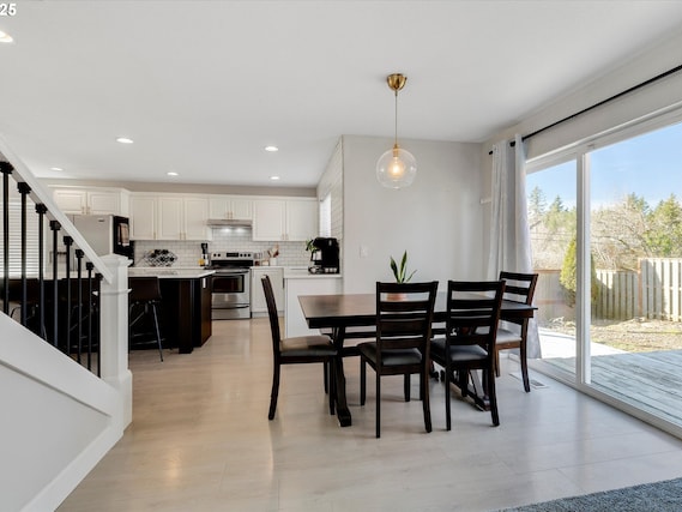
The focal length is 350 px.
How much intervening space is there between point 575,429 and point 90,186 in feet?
23.9

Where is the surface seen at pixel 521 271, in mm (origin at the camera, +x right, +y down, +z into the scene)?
(1734, 148, 3313)

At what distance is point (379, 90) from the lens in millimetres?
2818

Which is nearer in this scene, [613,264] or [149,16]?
[149,16]

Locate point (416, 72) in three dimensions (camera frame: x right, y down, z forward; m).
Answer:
(0.55, -1.35, 2.55)

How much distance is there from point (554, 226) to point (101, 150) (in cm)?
530

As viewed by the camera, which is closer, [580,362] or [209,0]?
[209,0]

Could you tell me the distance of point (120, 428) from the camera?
2.16 meters

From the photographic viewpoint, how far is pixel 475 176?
418 cm

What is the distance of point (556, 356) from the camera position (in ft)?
10.6

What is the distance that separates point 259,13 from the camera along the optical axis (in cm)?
192

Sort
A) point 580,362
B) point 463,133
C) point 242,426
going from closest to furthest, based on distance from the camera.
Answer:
point 242,426, point 580,362, point 463,133

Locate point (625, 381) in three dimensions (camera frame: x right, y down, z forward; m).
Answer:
(2.17, 0.96, 2.63)

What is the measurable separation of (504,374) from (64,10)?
4.14 meters

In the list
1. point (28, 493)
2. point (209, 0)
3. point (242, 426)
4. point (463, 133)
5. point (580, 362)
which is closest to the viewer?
point (28, 493)

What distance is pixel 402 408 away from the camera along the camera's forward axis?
2.57 meters

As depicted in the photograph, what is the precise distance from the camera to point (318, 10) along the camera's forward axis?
74.3 inches

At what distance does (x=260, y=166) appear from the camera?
17.2 feet

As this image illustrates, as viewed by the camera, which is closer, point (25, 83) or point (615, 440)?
point (615, 440)

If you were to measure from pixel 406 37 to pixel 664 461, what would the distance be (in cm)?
285

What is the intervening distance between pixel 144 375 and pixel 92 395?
1512 millimetres

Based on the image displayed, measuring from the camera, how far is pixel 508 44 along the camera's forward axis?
220 cm

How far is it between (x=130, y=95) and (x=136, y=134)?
1.08 metres
